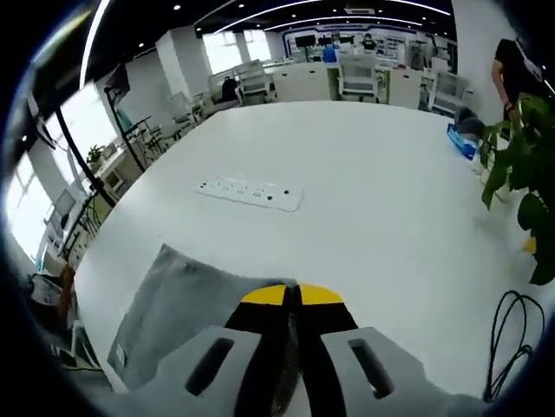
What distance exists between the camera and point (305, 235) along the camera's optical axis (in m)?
0.279

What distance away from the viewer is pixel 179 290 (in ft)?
0.799

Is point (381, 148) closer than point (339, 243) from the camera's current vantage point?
No

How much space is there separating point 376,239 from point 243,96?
9.104ft

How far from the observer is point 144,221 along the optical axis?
38.8 centimetres

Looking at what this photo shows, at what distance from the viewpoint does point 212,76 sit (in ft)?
7.185

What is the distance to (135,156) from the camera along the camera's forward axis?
4.536 ft

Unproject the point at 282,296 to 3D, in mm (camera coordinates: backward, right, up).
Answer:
(-92, -3, -51)

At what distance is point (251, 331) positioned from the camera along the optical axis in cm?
6.2

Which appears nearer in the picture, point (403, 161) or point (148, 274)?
point (148, 274)

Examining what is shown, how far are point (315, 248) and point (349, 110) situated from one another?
56.3 cm

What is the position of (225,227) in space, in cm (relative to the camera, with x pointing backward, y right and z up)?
(-32.3, -11.5, -4.4)

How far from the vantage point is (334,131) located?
494 mm

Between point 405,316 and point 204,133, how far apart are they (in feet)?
2.957

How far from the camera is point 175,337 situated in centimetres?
18.5

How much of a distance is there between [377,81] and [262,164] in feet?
7.040

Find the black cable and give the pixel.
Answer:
[510,347]

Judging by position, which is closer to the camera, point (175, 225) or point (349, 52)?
point (175, 225)
